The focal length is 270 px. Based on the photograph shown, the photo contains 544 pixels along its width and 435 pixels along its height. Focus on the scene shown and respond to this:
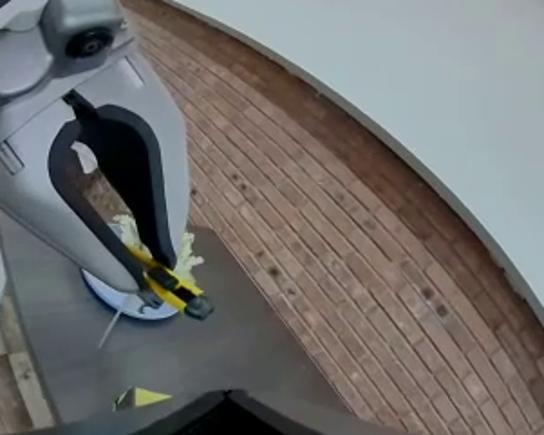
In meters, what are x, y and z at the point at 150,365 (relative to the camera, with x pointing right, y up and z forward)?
(-0.201, -0.247, 0.387)

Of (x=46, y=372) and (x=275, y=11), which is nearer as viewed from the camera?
(x=46, y=372)

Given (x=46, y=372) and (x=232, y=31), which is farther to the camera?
(x=232, y=31)

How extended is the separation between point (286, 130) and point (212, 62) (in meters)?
0.59

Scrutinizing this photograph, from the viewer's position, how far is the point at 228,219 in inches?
43.72

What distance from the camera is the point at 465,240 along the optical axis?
0.80 meters

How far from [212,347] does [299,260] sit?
50.5 cm

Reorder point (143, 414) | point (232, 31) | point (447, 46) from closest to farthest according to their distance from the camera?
1. point (143, 414)
2. point (447, 46)
3. point (232, 31)

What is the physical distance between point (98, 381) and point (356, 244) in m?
0.83

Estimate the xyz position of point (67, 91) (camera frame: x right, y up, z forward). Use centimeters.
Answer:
(-8.2, 5.6, 9.3)

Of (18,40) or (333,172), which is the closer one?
(18,40)

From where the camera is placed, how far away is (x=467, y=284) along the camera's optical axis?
778 mm

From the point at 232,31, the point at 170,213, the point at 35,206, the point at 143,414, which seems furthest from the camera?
the point at 232,31

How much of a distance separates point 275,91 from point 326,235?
2.087ft

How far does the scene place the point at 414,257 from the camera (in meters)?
0.85

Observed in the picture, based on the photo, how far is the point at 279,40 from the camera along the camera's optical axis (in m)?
1.01

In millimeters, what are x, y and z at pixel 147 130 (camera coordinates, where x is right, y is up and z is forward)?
(-59, 44, 124)

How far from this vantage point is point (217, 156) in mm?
1176

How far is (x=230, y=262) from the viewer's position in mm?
993

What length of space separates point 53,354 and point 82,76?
371 millimetres

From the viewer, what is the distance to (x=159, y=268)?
14.5 cm

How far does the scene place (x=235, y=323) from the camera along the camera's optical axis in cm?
70.2

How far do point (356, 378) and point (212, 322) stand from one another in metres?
0.57
